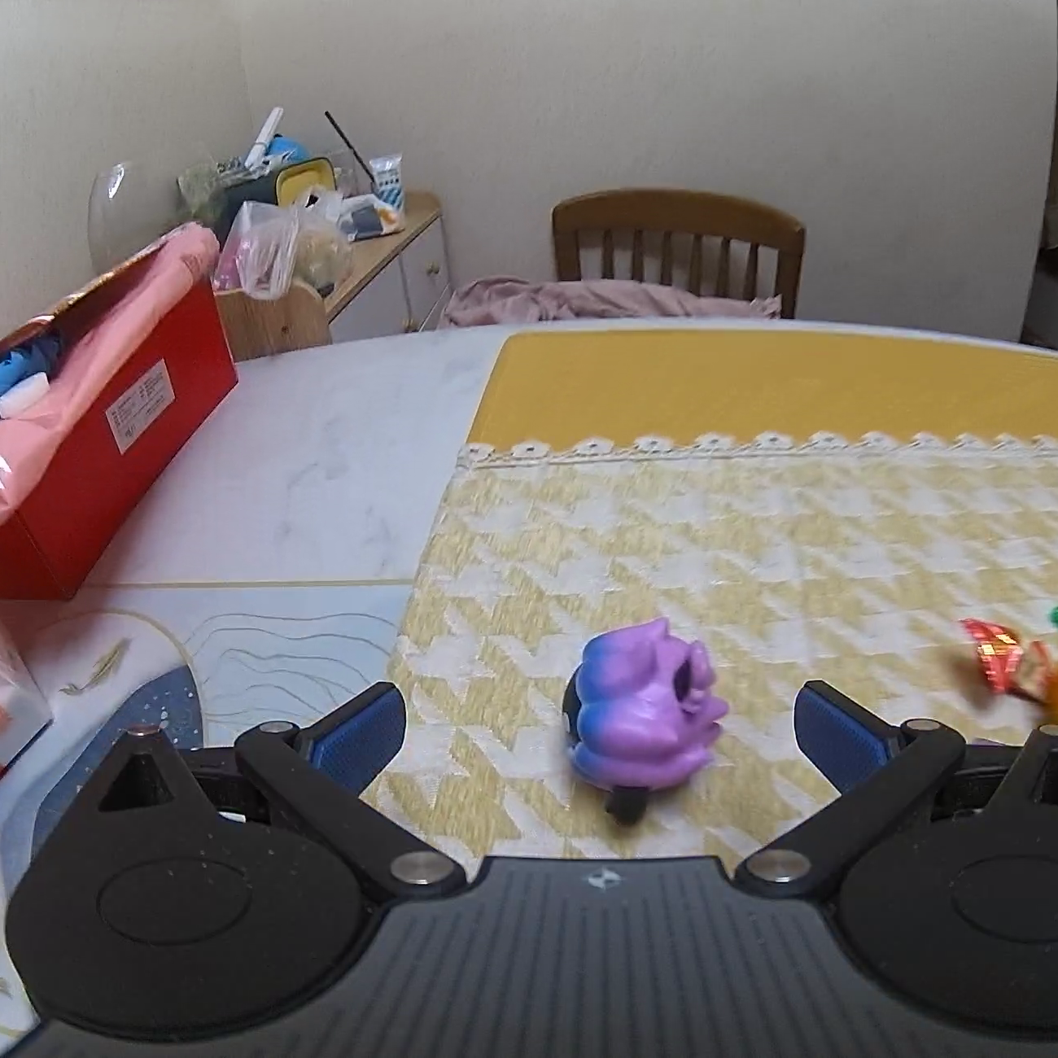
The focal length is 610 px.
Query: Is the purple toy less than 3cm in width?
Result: nope
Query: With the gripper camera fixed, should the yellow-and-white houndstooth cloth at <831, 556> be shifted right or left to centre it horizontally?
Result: left
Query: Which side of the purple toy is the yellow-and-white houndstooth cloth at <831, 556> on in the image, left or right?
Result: right
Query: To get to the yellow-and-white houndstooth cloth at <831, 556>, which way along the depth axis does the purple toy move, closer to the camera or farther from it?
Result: farther
